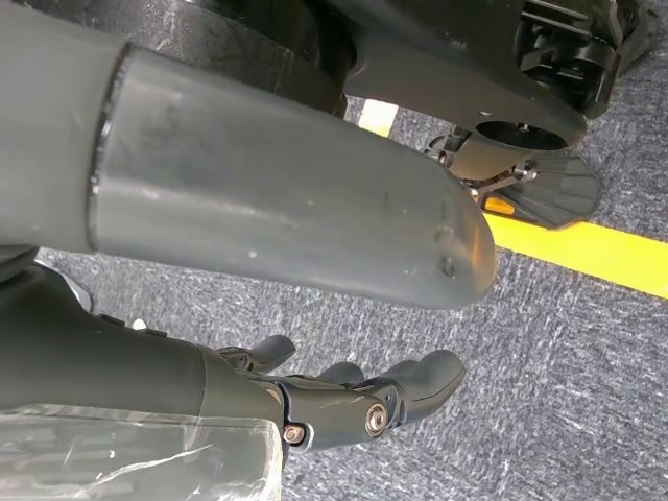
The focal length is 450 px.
Along the camera's viewing axis, pixel (618, 388) is 524 millimetres out.
Of pixel (442, 24) and pixel (262, 300), the more distant from the viewpoint is pixel (262, 300).
The actual distance between pixel (618, 388) and pixel (588, 57) is close to 470 millimetres.
In this photo, of pixel (588, 57) and pixel (198, 50), the more distant one is pixel (588, 57).
The camera sees pixel (253, 31) at a depth of 130 millimetres.
From pixel (253, 31) to pixel (548, 296) it is 546 millimetres.
The distance of pixel (198, 50) from pixel (442, 24) is about 87 millimetres.
